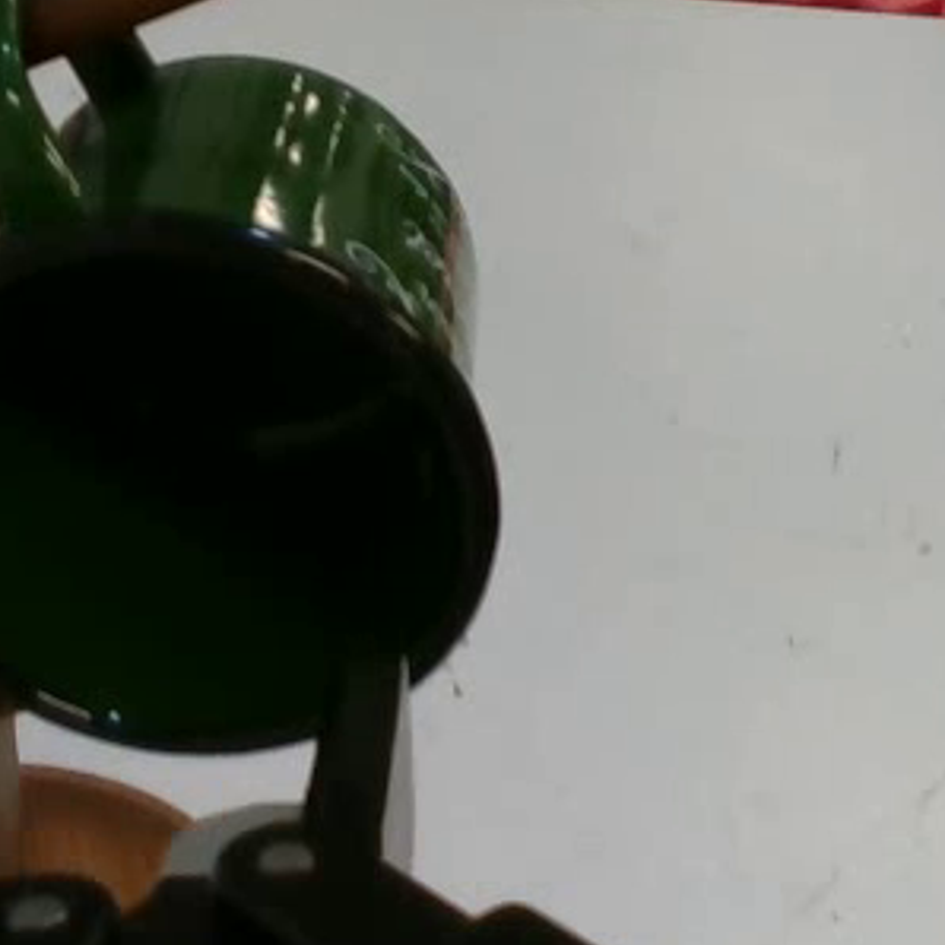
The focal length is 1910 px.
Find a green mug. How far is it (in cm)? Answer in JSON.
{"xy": [175, 467], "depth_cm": 33.1}
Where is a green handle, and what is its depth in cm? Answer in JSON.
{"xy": [1, 134], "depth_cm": 25.1}
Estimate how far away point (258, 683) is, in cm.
29.4
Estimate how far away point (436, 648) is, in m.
0.279
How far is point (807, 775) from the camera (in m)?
0.537
